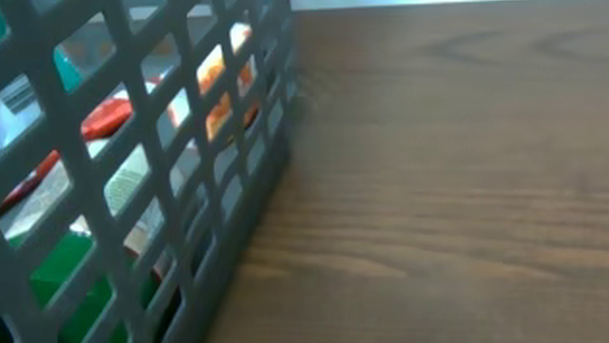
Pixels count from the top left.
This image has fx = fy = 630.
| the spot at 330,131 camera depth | 43.3 cm. |
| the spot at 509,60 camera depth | 47.1 cm. |
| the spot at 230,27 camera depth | 28.7 cm. |
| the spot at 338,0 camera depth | 60.3 cm. |
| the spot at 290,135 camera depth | 43.7 cm. |
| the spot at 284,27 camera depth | 36.6 cm. |
